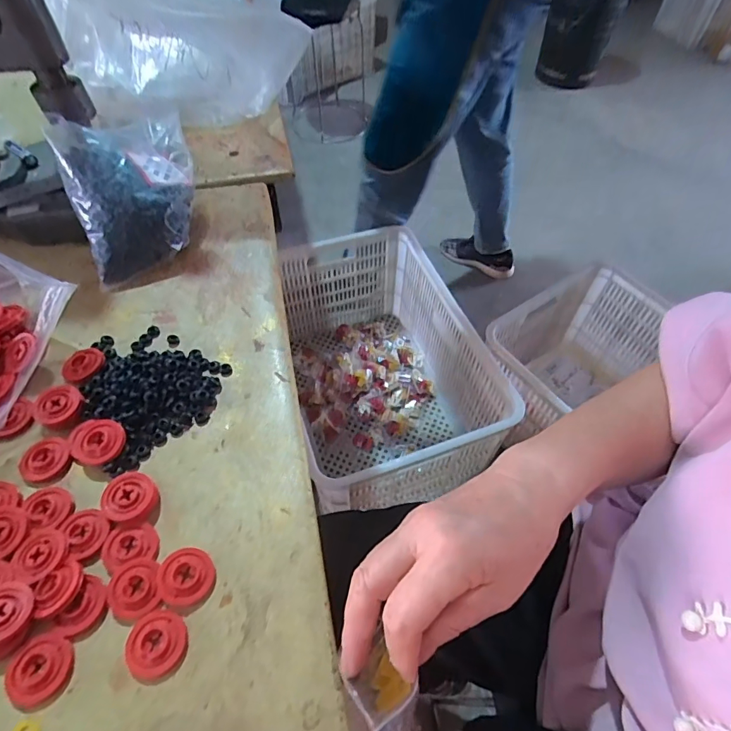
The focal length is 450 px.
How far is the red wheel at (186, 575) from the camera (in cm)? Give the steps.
Edges: (185, 547), (185, 611)
True size ~ 3.9 cm
Size in the image = 611 - 547 = 64 px
Depth = focal length * true size / size in the image = 450 * 3.9 / 64 = 27.4 cm
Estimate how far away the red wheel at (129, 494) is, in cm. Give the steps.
Edges: (100, 499), (159, 499)
True size ~ 4.0 cm
Size in the image = 159 - 100 = 59 px
Depth = focal length * true size / size in the image = 450 * 4.0 / 59 = 30.5 cm
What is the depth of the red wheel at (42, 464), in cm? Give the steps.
Edges: (19, 462), (72, 462)
True size ~ 3.8 cm
Size in the image = 72 - 19 = 53 px
Depth = focal length * true size / size in the image = 450 * 3.8 / 53 = 32.3 cm
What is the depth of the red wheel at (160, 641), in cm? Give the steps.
Edges: (157, 610), (156, 682)
True size ~ 4.2 cm
Size in the image = sqrt((157 - 156)**2 + (682 - 610)**2) = 72 px
Depth = focal length * true size / size in the image = 450 * 4.2 / 72 = 26.2 cm
